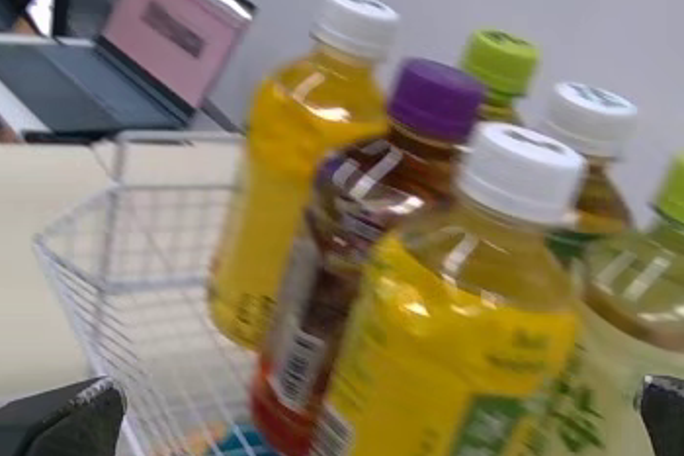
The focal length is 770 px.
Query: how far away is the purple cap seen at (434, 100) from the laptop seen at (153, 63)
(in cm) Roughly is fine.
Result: 107 centimeters
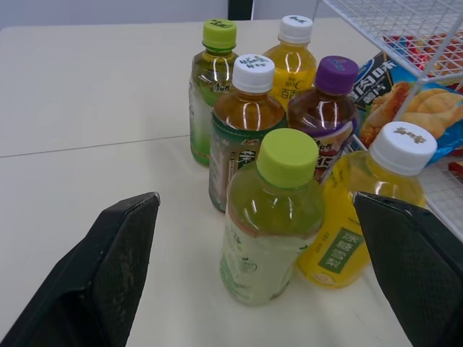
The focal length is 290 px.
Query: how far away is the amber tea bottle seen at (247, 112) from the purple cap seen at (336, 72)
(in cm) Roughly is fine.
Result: 7 centimeters
